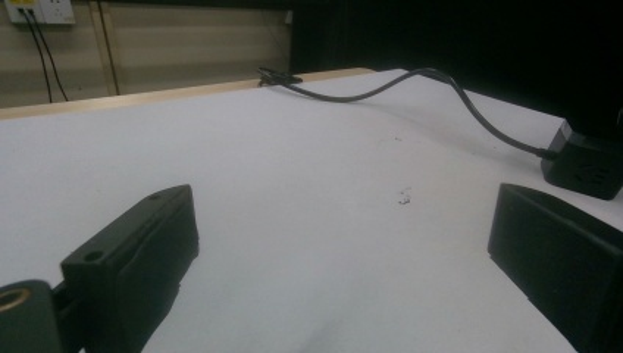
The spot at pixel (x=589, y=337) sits 6.0 cm from the camera.
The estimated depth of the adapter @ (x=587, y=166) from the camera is 29.6 cm.
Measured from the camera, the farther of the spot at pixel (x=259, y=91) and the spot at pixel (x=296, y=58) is the spot at pixel (x=296, y=58).
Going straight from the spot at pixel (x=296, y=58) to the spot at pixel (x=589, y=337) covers 133.7 cm.
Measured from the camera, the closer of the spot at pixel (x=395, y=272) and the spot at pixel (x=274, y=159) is the spot at pixel (x=395, y=272).
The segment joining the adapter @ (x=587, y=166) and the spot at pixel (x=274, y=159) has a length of 29.4 cm.
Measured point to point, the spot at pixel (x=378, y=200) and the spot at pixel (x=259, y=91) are 28.1 cm apart.
